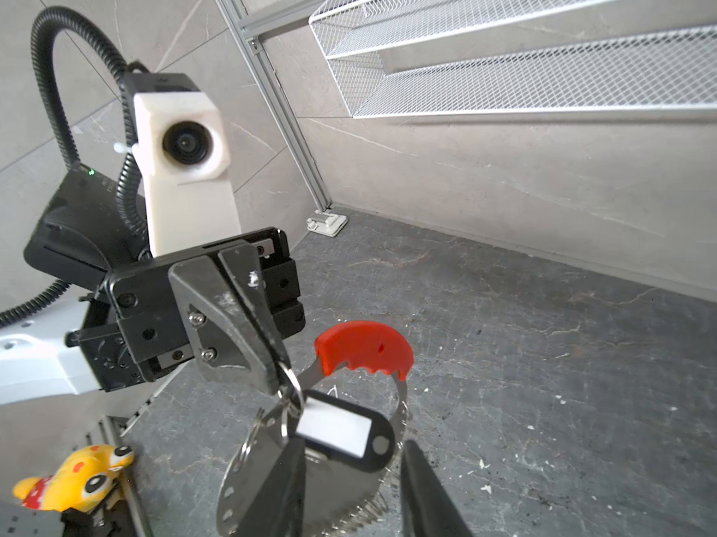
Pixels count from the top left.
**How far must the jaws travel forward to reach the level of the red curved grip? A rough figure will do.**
2 inches

